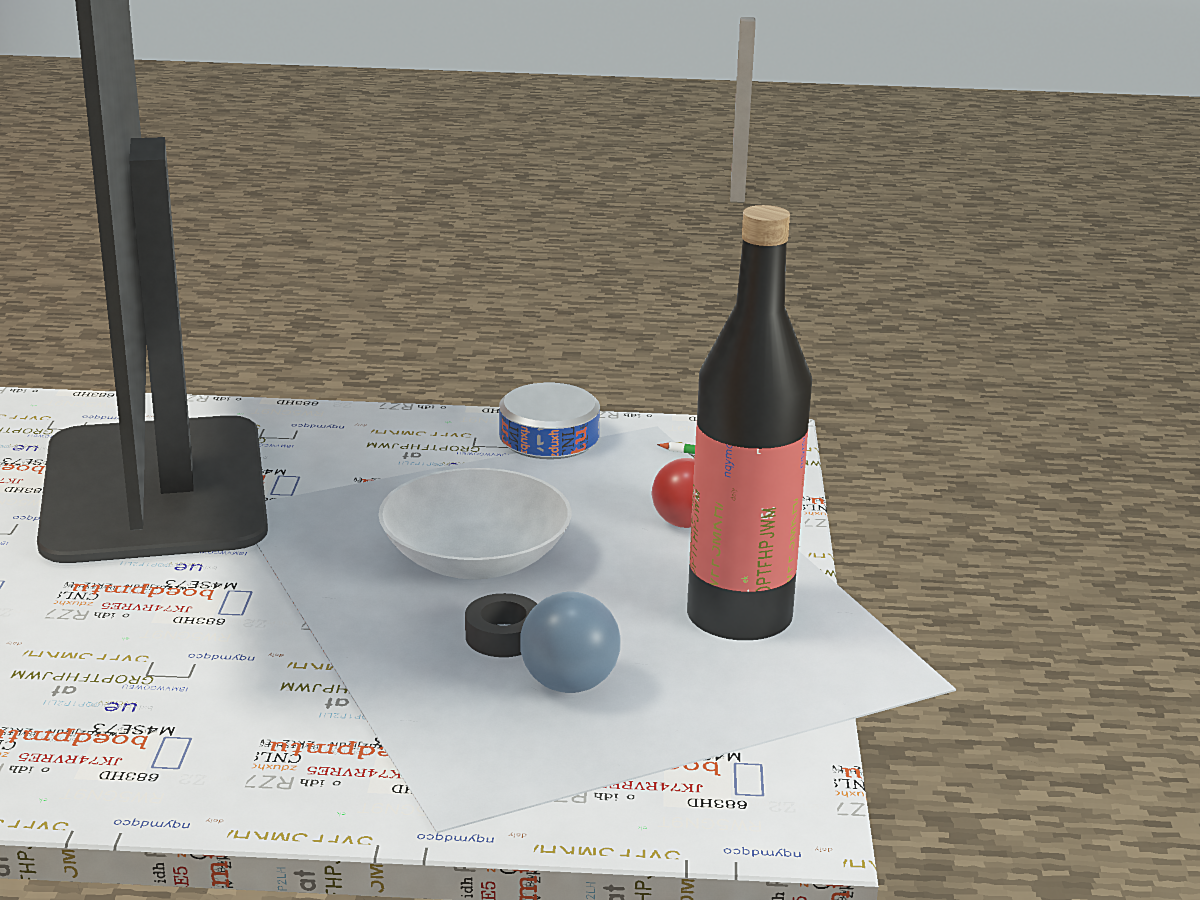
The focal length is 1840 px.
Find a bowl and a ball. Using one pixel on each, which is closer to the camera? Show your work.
Bowl: pixel (475, 521), depth ≈ 142.1 cm
Ball: pixel (570, 642), depth ≈ 118.7 cm
Depths: 118.7 < 142.1
Answer: ball
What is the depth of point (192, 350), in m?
3.82
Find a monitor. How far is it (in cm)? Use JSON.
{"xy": [142, 310], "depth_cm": 139.1}
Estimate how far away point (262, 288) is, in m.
4.13
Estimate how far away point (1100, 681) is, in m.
2.79
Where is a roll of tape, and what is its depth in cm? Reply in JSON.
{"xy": [489, 620], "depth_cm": 129.5}
